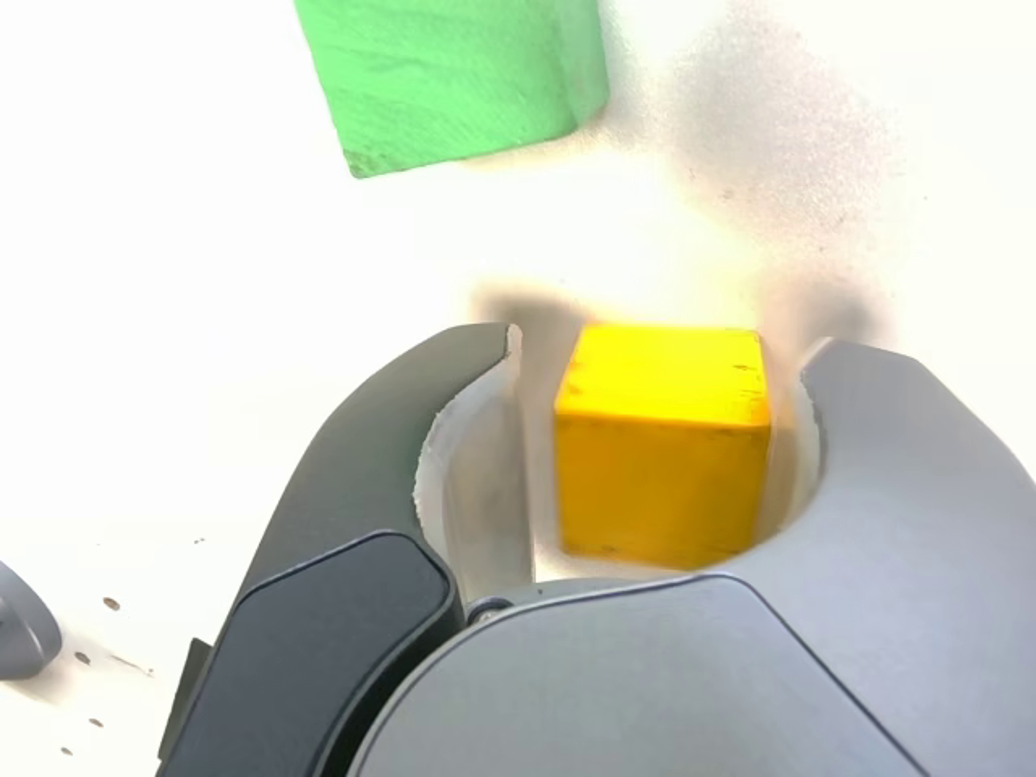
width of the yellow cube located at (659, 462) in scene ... 3.8 cm
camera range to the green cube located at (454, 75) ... 9.6 cm
